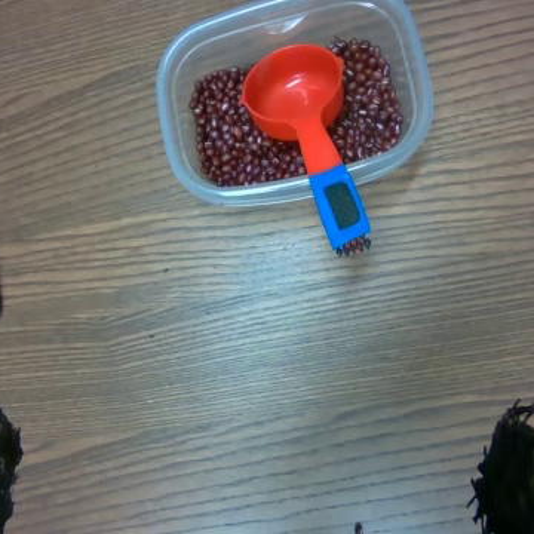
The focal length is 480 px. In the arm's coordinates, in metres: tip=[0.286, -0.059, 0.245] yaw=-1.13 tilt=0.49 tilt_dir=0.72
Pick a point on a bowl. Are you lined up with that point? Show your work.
Bowl: pixel (242, 34)
Going straight down, the gripper lands at: (310, 329)
Gap right in the image ≈ -0.041 m
Gap up in the image ≈ 0.188 m
Image right, in the arm's axes = (cos(yaw), sin(yaw)) = (cos(-1.13), sin(-1.13)) = (0.427, -0.904)
Image up, in the arm's axes = (-sin(yaw), cos(yaw)) = (0.904, 0.427)
Move = gap right × image right + gap up × image up = -0.041 × (0.427, -0.904) + 0.188 × (0.904, 0.427) = (0.152, 0.117) m
Goal = tip + move = (0.286, -0.059) + (0.152, 0.117) = (0.438, 0.058) m
Length of the move = √(0.152² + 0.117²) = 0.192 m
Lined up (within 0.02 m)? 0.192 ≥ 0.02, so no
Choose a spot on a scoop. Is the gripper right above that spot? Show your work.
Scoop: pixel (292, 91)
Going straight down, the gripper lands at: (310, 329)
Gap right in the image ≈ -0.012 m
Gap up in the image ≈ 0.165 m
Image right, in the arm's axes = (cos(yaw), sin(yaw)) = (cos(-1.13), sin(-1.13)) = (0.427, -0.904)
Image up, in the arm's axes = (-sin(yaw), cos(yaw)) = (0.904, 0.427)
Move = gap right × image right + gap up × image up = -0.012 × (0.427, -0.904) + 0.165 × (0.904, 0.427) = (0.144, 0.081) m
Goal = tip + move = (0.286, -0.059) + (0.144, 0.081) = (0.430, 0.022) m
Length of the move = √(0.144² + 0.081²) = 0.165 m
Lined up (within 0.02 m)? 0.165 ≥ 0.02, so no
